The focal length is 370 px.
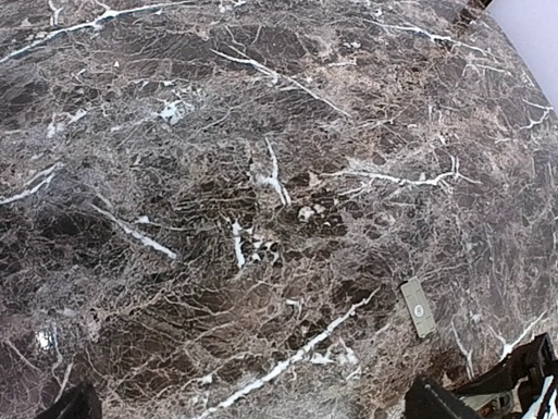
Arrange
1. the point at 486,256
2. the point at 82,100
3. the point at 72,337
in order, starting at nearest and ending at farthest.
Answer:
1. the point at 72,337
2. the point at 82,100
3. the point at 486,256

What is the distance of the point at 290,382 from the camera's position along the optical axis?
0.284m

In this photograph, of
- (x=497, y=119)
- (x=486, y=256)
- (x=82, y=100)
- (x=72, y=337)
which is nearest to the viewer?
(x=72, y=337)

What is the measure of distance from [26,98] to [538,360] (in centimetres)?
52.6

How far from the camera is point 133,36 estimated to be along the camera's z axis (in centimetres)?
35.8

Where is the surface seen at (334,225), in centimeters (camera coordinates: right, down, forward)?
(5.2, 1.5, 34.6)

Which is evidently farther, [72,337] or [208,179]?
[208,179]

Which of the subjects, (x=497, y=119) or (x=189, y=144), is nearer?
(x=189, y=144)

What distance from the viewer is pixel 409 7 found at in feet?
1.761

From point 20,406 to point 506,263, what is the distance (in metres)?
0.523

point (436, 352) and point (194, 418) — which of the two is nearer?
point (194, 418)

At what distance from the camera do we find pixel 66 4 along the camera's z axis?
13.77 inches

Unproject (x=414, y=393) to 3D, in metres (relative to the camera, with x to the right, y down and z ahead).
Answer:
(0.039, 0.051, 0.092)

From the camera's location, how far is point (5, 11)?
32.3cm

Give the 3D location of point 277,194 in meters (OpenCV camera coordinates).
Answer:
(-0.001, -0.014, 0.340)

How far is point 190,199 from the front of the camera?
12.36 inches

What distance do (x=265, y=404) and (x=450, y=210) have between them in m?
0.287

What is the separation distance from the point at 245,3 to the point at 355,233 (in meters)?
0.313

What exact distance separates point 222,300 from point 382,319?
0.487ft

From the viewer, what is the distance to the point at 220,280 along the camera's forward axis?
29.8 centimetres

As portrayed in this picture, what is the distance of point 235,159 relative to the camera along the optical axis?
34.0 centimetres

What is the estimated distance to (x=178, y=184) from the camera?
0.315 meters

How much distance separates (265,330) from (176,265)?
0.295 feet
